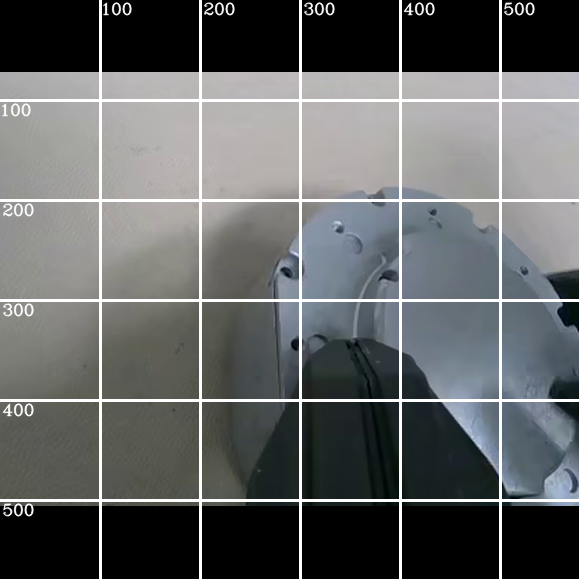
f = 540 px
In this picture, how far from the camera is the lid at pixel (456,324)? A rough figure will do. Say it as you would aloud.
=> eleven centimetres
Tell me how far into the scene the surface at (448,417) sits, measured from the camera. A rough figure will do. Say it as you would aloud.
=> seven centimetres
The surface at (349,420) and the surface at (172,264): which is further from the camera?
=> the surface at (172,264)
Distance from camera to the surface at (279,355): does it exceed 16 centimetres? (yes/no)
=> no
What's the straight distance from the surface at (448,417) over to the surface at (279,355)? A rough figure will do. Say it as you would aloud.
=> four centimetres
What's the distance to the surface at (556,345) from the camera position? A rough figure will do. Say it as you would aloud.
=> twelve centimetres
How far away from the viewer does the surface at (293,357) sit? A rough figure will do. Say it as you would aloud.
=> ten centimetres
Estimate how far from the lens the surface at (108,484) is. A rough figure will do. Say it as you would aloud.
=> eleven centimetres
